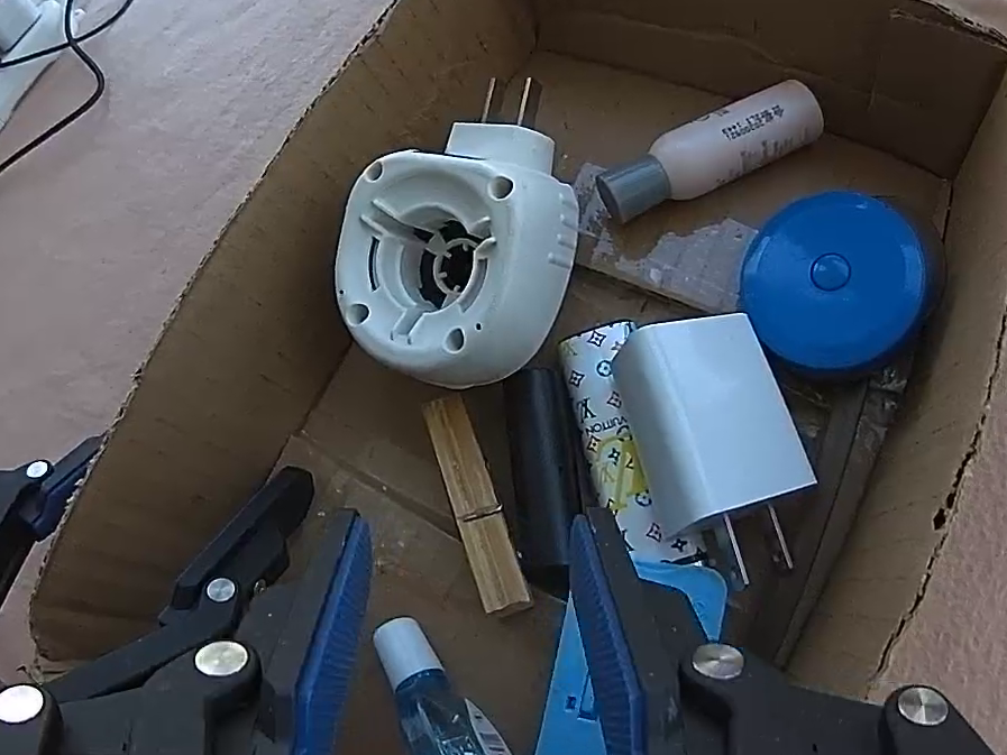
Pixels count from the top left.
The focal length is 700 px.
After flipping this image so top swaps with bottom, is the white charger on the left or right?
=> Right.
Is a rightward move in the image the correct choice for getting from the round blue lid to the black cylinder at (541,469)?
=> No.
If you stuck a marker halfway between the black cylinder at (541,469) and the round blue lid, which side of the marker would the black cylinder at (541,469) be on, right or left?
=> Left.
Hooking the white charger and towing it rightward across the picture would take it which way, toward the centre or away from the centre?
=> Away from the centre.
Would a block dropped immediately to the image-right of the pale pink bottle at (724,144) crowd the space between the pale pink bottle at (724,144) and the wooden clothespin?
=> No.
